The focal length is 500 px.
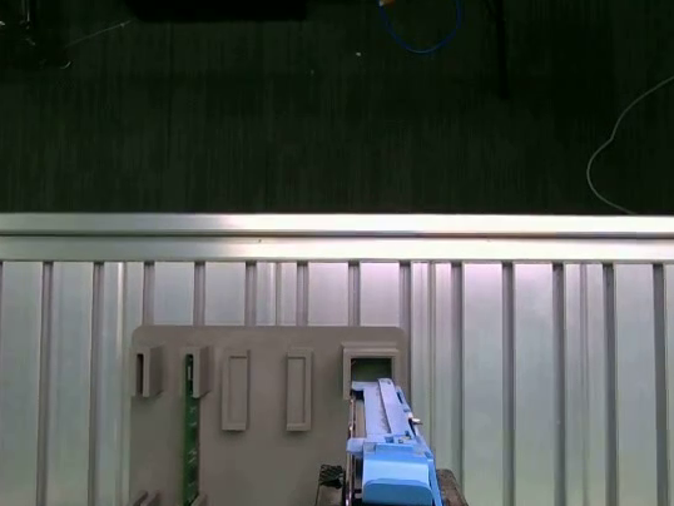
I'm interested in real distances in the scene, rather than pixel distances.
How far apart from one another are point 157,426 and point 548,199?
3.542 feet

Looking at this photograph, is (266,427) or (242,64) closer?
(266,427)

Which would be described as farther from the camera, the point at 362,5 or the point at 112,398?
the point at 362,5

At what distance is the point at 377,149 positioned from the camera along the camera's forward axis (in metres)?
1.213

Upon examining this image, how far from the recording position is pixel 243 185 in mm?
1220

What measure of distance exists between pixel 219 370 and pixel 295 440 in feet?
0.249

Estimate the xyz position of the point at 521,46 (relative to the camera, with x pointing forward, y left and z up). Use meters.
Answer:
(1.222, -0.456, 0.509)

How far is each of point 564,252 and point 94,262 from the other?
0.365 metres

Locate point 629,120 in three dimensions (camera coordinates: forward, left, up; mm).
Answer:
(1201, -722, 326)

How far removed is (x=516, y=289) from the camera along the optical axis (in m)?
0.378

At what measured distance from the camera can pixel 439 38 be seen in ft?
4.043

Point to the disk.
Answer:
(387, 451)

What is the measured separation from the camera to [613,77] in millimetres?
1211

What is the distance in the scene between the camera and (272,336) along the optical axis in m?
0.370

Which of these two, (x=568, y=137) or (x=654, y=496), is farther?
(x=568, y=137)

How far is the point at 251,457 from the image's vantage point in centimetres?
36.1

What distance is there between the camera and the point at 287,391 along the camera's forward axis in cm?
36.0

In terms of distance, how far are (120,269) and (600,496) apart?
40.9 centimetres
